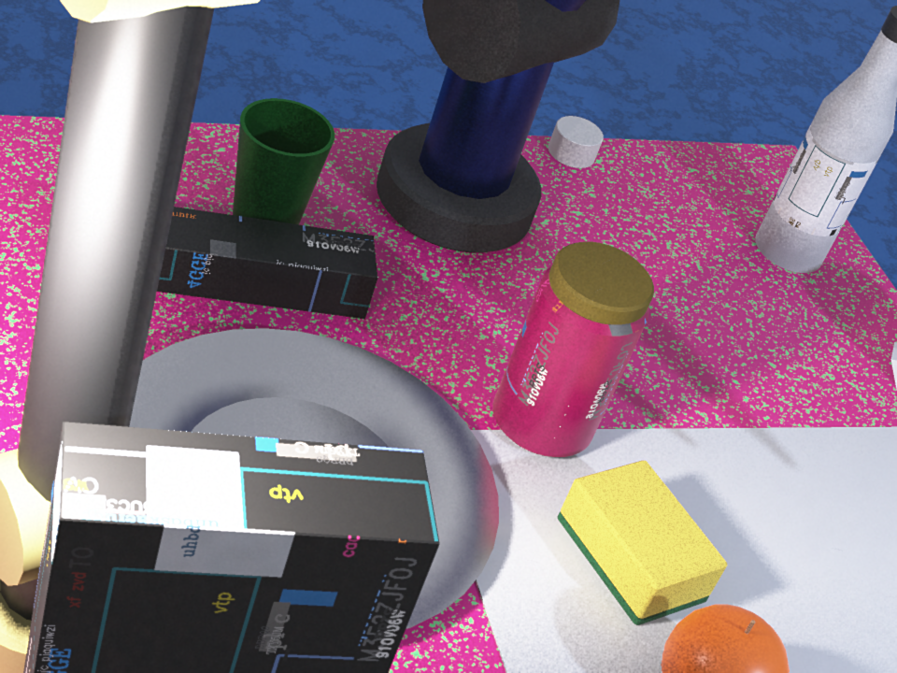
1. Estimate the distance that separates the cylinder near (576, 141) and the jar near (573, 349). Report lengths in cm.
37.0
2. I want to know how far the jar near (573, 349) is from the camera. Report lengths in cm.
103.8
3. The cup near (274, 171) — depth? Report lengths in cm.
114.1
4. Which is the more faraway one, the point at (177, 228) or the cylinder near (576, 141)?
cylinder near (576, 141)
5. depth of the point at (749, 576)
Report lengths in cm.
107.5
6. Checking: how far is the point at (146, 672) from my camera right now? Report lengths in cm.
76.5
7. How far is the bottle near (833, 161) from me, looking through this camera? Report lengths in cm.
128.2
